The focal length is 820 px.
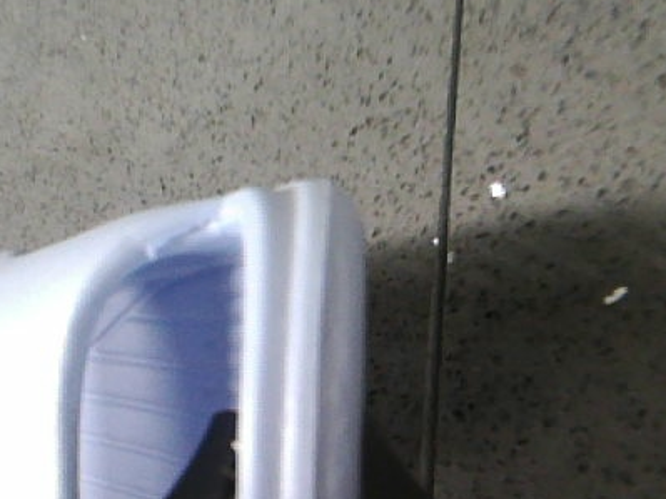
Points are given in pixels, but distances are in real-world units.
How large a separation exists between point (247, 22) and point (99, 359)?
0.559 feet

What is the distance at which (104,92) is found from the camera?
342 mm

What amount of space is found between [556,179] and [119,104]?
0.198 m

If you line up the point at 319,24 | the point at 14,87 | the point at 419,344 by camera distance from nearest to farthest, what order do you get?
the point at 419,344
the point at 319,24
the point at 14,87

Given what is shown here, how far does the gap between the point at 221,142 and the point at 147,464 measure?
0.453ft

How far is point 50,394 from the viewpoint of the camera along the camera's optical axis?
0.413 feet

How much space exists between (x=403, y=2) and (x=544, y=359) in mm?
118

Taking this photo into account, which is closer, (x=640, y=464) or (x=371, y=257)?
(x=640, y=464)

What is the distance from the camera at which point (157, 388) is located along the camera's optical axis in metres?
0.161

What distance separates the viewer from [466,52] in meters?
0.226

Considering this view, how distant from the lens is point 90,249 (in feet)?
0.449

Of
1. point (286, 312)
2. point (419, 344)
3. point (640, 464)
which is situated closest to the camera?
point (286, 312)

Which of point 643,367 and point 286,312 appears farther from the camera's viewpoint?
point 643,367

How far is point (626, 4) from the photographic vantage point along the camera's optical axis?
201 mm

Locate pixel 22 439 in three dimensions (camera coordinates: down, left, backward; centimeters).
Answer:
(3.0, 4.9, -12.7)

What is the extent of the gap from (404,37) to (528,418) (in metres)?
0.116

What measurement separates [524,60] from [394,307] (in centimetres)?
7.1

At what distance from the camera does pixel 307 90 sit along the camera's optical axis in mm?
262

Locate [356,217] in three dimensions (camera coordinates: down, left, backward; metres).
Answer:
(-0.004, -0.003, -0.104)

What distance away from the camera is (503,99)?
0.214 meters

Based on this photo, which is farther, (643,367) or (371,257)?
(371,257)

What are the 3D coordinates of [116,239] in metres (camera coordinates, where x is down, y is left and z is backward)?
(-0.002, 0.037, -0.136)

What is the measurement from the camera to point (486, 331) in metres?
0.198
